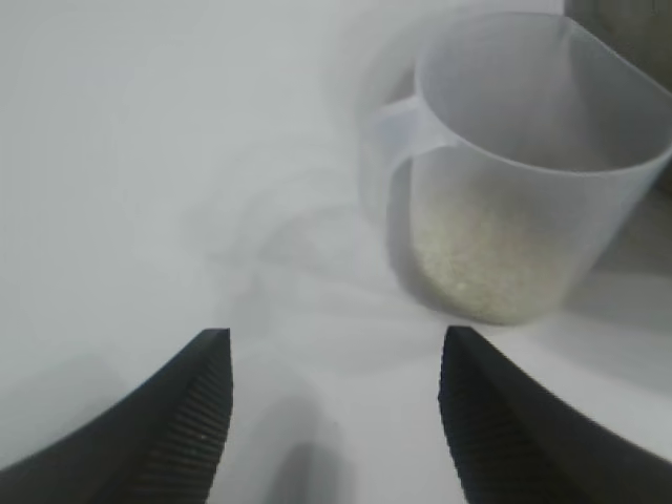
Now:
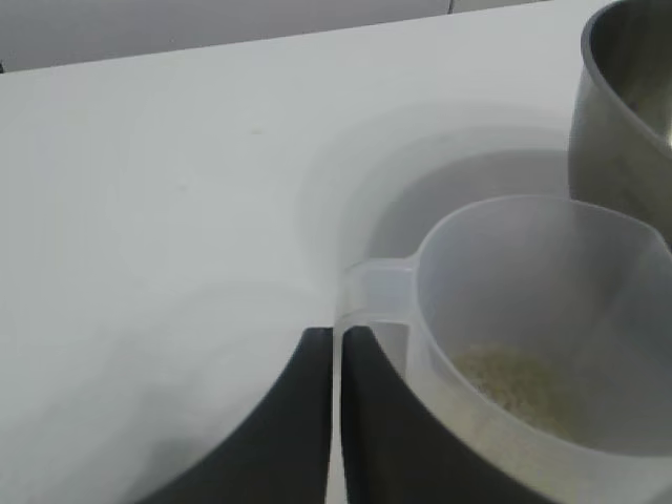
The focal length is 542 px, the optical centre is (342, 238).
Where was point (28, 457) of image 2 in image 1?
[106, 252]
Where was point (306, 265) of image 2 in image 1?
[324, 117]
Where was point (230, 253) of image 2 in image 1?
[258, 110]
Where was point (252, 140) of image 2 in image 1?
[278, 18]
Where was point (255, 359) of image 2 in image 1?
[279, 187]
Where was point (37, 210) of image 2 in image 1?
[97, 81]
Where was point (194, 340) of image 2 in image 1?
[229, 174]
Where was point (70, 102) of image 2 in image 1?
out of view
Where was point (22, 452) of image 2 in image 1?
[101, 248]
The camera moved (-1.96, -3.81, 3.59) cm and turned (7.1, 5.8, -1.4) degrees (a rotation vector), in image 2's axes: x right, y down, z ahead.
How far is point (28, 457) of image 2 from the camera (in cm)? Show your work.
Match in image 1: (106, 252)
Lens distortion: small
Corrected for the turn = (106, 252) rotated by (-7.1, -5.8, 1.4) degrees = (33, 315)
Shift in y = 315 - 457 = -142 px
Pixels from centre = 315 - 238 = 77 px
Depth = (focal length * move down - pixels from centre * move ahead) / shift = (542 * (-3.81) - 77 * 3.59) / (-142) = (-2065.02 - 276.43) / (-142) = -2341.45 / (-142) = 16.5 cm
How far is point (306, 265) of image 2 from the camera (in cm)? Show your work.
Match in image 1: (324, 117)
Lens distortion: small
Corrected for the turn = (324, 117) rotated by (-7.1, -5.8, 1.4) degrees = (272, 184)
Shift in y = 184 - 265 = -81 px
Pixels from centre = 184 - 238 = -54 px
Depth = (focal length * move down - pixels from centre * move ahead) / shift = (542 * (-3.81) - (-54) * 3.59) / (-81) = (-2065.02 - (-193.86)) / (-81) = -1871.16 / (-81) = 23.1 cm
